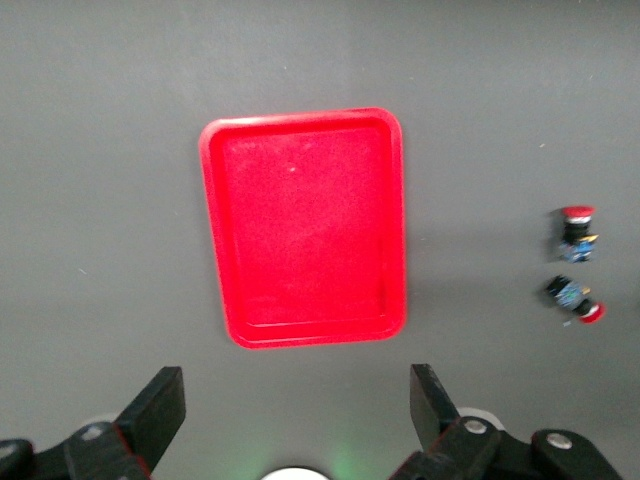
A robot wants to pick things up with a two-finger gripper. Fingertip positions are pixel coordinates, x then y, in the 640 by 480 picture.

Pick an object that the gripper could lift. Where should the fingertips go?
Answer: [[556, 235], [591, 230]]

